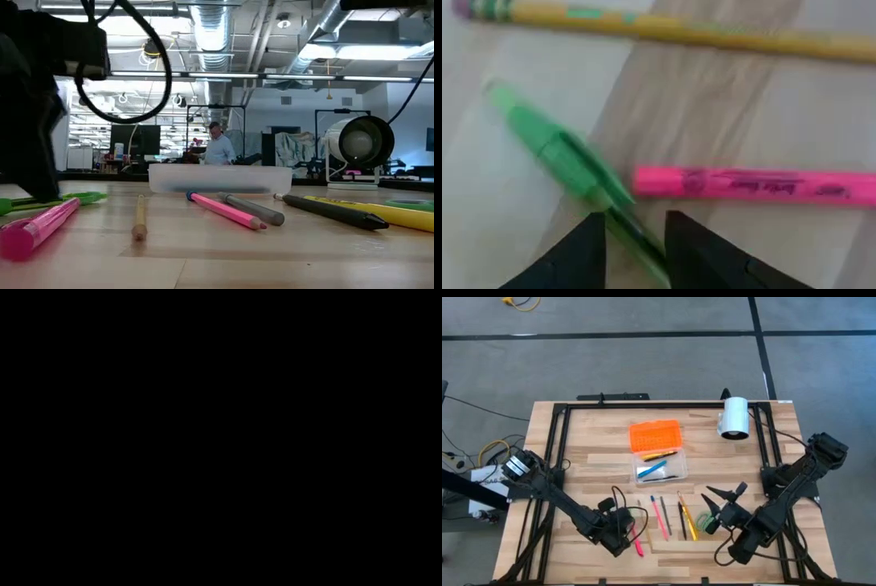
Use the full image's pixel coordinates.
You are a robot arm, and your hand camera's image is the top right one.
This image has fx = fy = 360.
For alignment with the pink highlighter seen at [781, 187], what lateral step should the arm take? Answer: 0.043m to the right
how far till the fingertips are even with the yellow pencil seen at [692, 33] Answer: 0.030m
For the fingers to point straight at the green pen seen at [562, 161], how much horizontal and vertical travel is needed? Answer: 0.024m to the left, then 0.018m up
